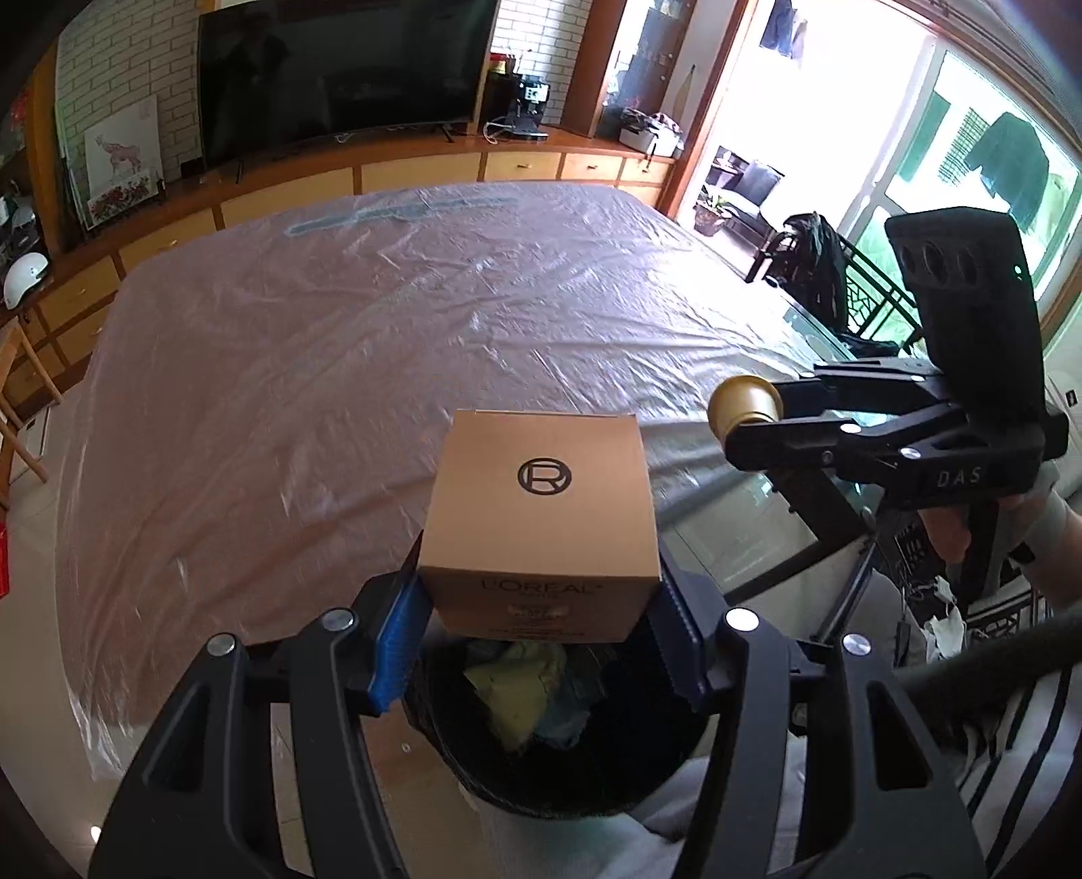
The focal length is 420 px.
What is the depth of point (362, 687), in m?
0.06
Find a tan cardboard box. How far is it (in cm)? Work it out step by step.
Position in the image: (541, 513)
Edge pixels: (425, 524), (656, 531)
Size in the image = sqrt((656 - 425)^2 + (531 - 524)^2) = 231 px
Physical size ≈ 5.5 cm
Depth = focal length * physical size / size in the image = 420 * 5.5 / 231 = 10.0 cm
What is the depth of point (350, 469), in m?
0.20
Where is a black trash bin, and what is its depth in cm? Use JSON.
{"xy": [608, 784], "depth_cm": 25.3}
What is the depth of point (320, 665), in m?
0.06
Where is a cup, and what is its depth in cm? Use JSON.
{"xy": [744, 401], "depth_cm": 15.2}
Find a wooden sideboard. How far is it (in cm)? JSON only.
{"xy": [420, 169], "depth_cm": 140.6}
